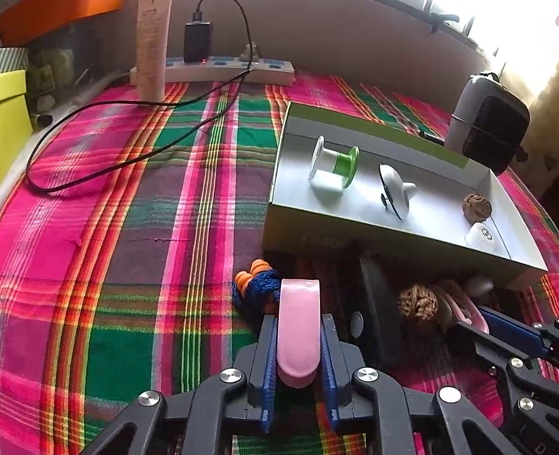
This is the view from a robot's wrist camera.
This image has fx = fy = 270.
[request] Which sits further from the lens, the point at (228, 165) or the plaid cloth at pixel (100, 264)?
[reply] The point at (228, 165) lies farther out.
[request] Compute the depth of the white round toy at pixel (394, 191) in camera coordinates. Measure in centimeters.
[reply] Depth: 17.5 cm.
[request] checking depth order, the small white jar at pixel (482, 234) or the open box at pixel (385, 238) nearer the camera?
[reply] That would be the open box.
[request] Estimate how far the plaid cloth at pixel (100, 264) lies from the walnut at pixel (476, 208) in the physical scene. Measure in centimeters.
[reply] I get 29.8 cm.
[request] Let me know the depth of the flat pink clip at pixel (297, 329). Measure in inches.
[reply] 4.0 in.
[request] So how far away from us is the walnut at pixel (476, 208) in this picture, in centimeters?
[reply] 20.1 cm.
